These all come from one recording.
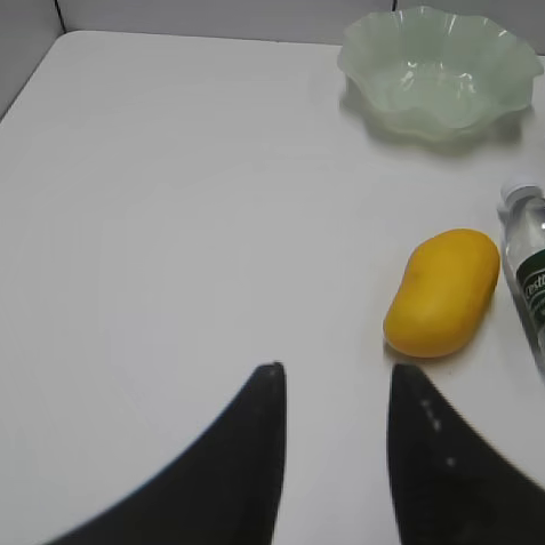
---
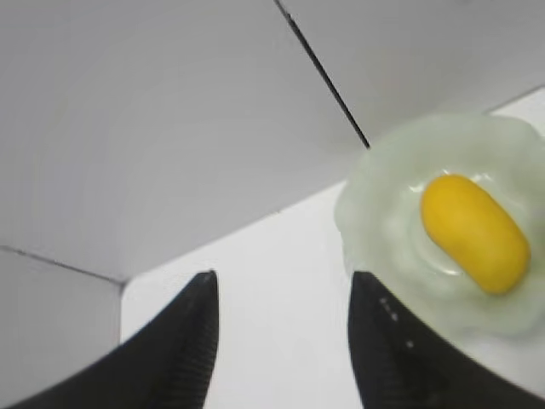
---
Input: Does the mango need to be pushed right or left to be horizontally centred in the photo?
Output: Left
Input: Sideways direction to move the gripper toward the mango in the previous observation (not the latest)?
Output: Right
